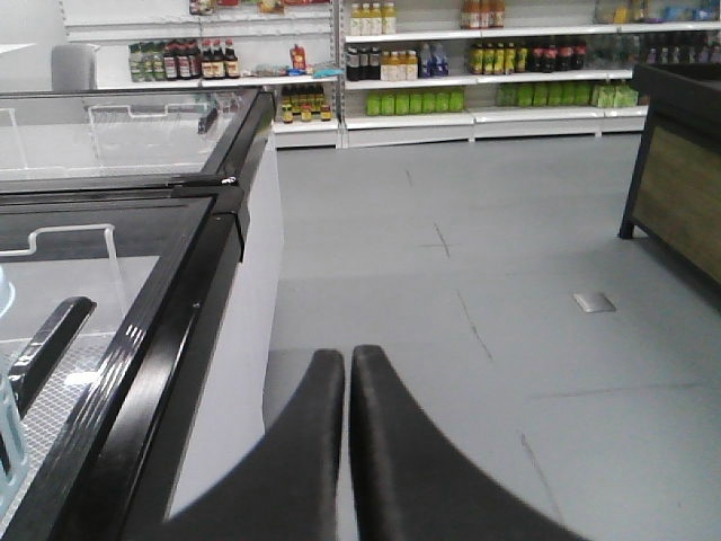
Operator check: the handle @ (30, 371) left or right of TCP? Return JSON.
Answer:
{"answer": "left"}
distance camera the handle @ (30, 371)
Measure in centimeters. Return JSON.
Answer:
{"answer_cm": 46.8}
